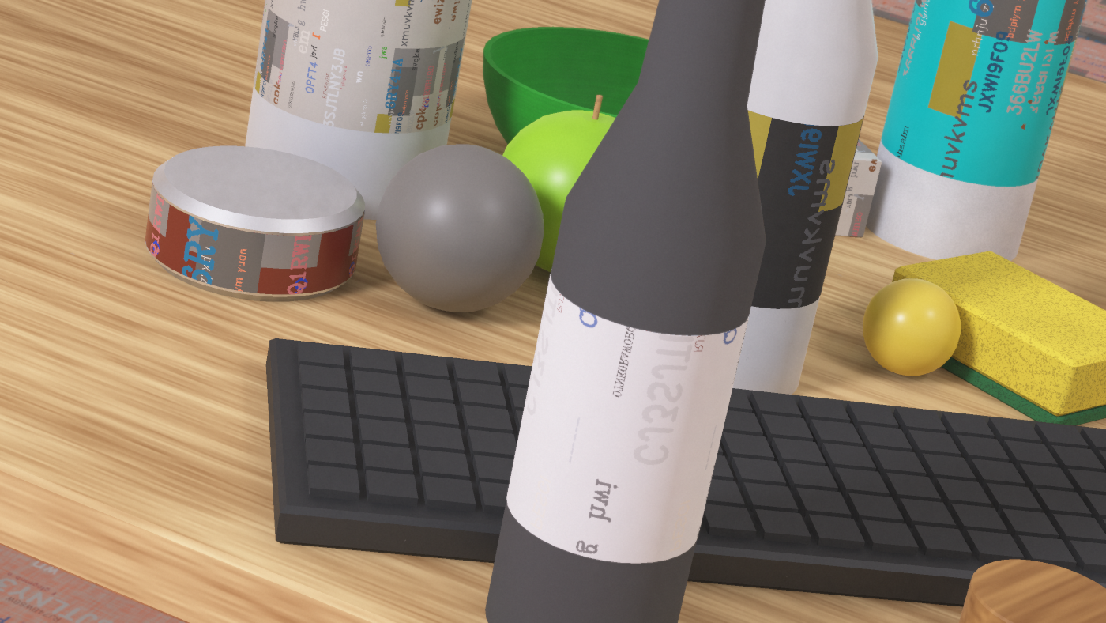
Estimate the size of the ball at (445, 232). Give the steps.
Real size ≈ 6.5 cm
Edges: (380, 254), (538, 201)
Apparent size = √((538 - 380)² + (254 - 201)²) = 167 px
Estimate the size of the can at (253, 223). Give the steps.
Real size ≈ 8.3 cm
Edges: (149, 208), (359, 239)
Apparent size = √((359 - 149)² + (239 - 208)²) = 212 px
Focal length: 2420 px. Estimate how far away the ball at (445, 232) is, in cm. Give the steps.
Distance = focal length · real size / apparent size = 2420 · 6.5 / 167 = 94.2 cm
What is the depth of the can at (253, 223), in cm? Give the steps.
Distance = focal length · real size / apparent size = 2420 · 8.3 / 212 = 94.7 cm
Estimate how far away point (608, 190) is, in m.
0.69
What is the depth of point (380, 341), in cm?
92.9
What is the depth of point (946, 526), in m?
0.83
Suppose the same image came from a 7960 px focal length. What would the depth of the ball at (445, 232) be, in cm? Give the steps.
Distance = focal length · real size / apparent size = 7960 · 6.5 / 167 = 309.8 cm
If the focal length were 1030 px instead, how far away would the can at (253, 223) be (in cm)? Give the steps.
Distance = focal length · real size / apparent size = 1030 · 8.3 / 212 = 40.3 cm
